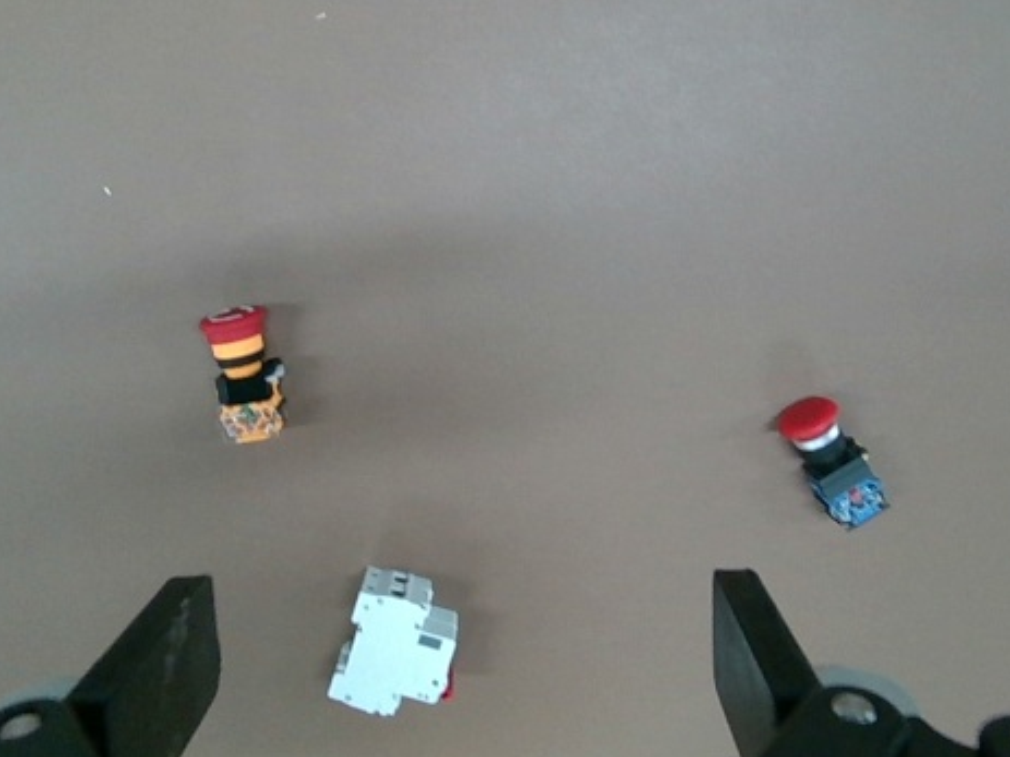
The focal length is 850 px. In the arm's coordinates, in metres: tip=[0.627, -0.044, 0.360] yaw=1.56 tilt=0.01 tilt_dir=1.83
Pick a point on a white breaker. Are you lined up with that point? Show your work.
White breaker: at (393, 642)
Spot straight below the gripper: (489, 311)
Gap right in the image ≈ -0.061 m
Gap up in the image ≈ -0.201 m
Image right, in the arm's axes = (cos(yaw), sin(yaw)) = (cos(1.56), sin(1.56)) = (0.011, 1.000)
Image up, in the arm's axes = (-sin(yaw), cos(yaw)) = (-1.000, 0.011)
Move = gap right × image right + gap up × image up = -0.061 × (0.011, 1.000) + (-0.201) × (-1.000, 0.011) = (0.200, -0.063) m
Goal = tip + move = (0.627, -0.044) + (0.200, -0.063) = (0.827, -0.107) m
Distance to move = √(0.200² + (-0.063)²) = 0.210 m
Lined up (within 0.02 m)? 0.210 ≥ 0.02, so no
